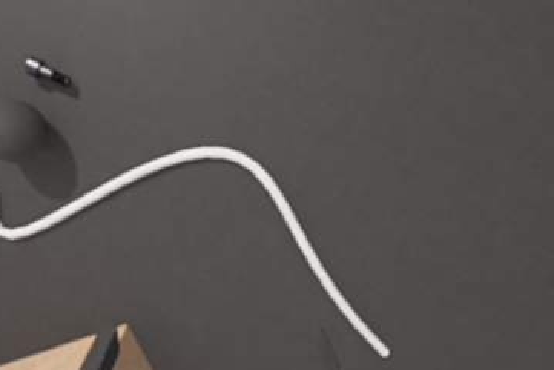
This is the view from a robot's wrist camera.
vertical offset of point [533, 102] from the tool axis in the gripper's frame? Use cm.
up: 10.3
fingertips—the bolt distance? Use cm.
21.2
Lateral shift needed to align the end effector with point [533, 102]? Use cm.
right: 21.5
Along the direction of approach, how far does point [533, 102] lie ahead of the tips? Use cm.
12.8
